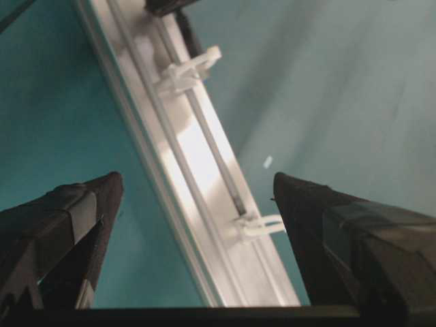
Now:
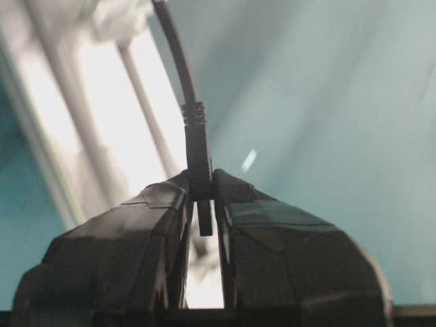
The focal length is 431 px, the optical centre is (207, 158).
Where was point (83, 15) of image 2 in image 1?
[166, 81]
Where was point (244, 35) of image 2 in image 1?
[257, 86]
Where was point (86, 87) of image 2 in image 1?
[170, 119]
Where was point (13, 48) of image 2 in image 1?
[133, 101]
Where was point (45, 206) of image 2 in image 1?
[148, 191]
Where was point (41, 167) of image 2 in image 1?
[145, 168]
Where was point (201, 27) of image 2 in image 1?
[229, 83]
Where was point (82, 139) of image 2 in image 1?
[170, 147]
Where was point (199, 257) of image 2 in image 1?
[240, 215]
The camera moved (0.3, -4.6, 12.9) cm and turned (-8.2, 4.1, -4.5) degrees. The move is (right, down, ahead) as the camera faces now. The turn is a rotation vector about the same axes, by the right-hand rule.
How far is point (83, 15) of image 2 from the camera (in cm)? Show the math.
In image 1: (166, 81)
Lens distortion: small
With the camera's turn undone = (166, 81) rotated by (8.2, -4.1, 4.5) degrees = (141, 10)
Shift in x = 141 − 83 = 58 px
Pixels from centre = 141 − 207 = -66 px
Depth = (focal length × move right − pixels from centre × move ahead) ÷ shift = (431 × 0.3 − (-66) × 12.9) ÷ 58 = (129.3 − (-851.4)) ÷ 58 = 980.7 ÷ 58 = 16.9 cm
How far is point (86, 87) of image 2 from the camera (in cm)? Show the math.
In image 1: (170, 119)
Lens distortion: small
With the camera's turn undone = (170, 119) rotated by (8.2, -4.1, 4.5) degrees = (143, 51)
Shift in x = 143 − 86 = 57 px
Pixels from centre = 143 − 207 = -64 px
Depth = (focal length × move right − pixels from centre × move ahead) ÷ shift = (431 × 0.3 − (-64) × 12.9) ÷ 57 = (129.3 − (-825.6)) ÷ 57 = 954.9 ÷ 57 = 16.8 cm
